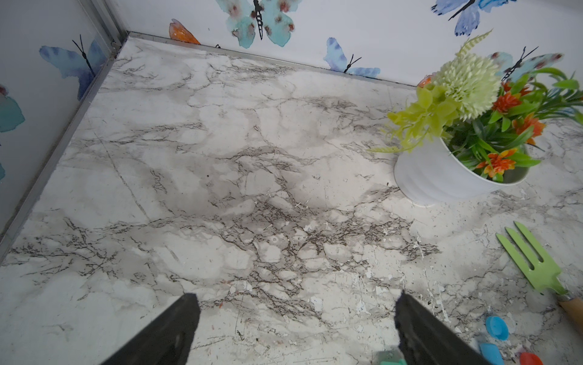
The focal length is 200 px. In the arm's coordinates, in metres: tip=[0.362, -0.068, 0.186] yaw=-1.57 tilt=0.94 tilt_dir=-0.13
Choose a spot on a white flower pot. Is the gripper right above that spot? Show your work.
White flower pot: pixel (434, 179)
Where the gripper would land: (269, 297)
Gap right in the image ≈ 0.201 m
Gap up in the image ≈ 0.127 m
Image right, in the arm's axes = (cos(yaw), sin(yaw)) = (cos(-1.57), sin(-1.57)) = (0.001, -1.000)
Image up, in the arm's axes = (-sin(yaw), cos(yaw)) = (1.000, 0.001)
Move = gap right × image right + gap up × image up = 0.201 × (0.001, -1.000) + 0.127 × (1.000, 0.001) = (0.127, -0.201) m
Target = tip + move = (0.362, -0.068) + (0.127, -0.201) = (0.489, -0.269) m
Length of the move = √(0.127² + (-0.201)²) = 0.238 m
Lined up (within 0.02 m)? 0.238 ≥ 0.02, so no
